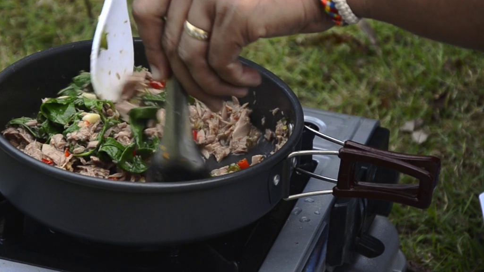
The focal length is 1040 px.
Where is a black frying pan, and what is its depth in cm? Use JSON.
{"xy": [159, 199], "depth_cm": 65.0}
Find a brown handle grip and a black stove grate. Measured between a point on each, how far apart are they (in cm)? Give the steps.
Brown handle grip: pixel (393, 162), depth: about 66.0 cm
Black stove grate: pixel (85, 256), depth: about 70.7 cm
Gap in the image plane: about 21.0 cm
Depth gap = 70.7 - 66.0 = 4.7 cm
Straight-line distance = sqrt(gap in the image plane^2 + depth gap^2) = sqrt(21.0^2 + 4.7^2) = 21.5 cm
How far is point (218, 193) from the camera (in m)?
0.66
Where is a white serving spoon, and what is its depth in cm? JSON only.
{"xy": [112, 41], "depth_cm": 79.0}
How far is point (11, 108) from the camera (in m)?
0.79
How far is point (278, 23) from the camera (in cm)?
61.1
